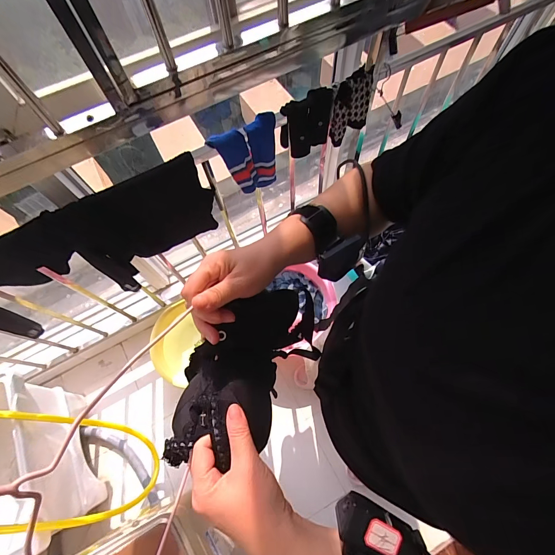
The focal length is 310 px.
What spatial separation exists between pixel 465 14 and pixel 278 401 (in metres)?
1.409

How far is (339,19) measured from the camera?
26.12 inches

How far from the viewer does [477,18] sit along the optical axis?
807 mm

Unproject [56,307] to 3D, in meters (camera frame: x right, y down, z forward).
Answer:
(-1.089, 0.146, 1.540)

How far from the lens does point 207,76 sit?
0.630 m

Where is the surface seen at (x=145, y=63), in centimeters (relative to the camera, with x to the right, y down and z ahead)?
(-25.1, -40.7, 59.6)

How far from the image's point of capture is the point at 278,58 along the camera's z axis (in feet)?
2.380

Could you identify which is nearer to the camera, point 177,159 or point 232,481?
point 232,481

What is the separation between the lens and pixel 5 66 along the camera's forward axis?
18.87 inches

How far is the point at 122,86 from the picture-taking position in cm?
57.2

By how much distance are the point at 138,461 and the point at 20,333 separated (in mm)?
681

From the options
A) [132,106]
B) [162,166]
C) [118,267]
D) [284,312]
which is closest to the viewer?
[284,312]

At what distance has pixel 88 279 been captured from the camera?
1466mm

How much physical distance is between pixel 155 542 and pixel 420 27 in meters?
1.189

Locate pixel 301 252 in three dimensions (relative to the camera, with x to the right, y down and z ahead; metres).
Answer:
(0.029, -0.030, 0.376)

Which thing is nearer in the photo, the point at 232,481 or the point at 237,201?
the point at 232,481

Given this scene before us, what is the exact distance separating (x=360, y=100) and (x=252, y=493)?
0.938 meters

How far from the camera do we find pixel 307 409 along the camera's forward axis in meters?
1.345

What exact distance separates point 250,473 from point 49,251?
0.835m

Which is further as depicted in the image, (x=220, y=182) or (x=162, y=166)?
(x=220, y=182)

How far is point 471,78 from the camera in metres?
1.700

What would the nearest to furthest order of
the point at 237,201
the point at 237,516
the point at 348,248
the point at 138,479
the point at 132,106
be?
the point at 237,516 < the point at 348,248 < the point at 132,106 < the point at 138,479 < the point at 237,201

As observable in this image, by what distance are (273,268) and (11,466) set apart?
1.401 meters
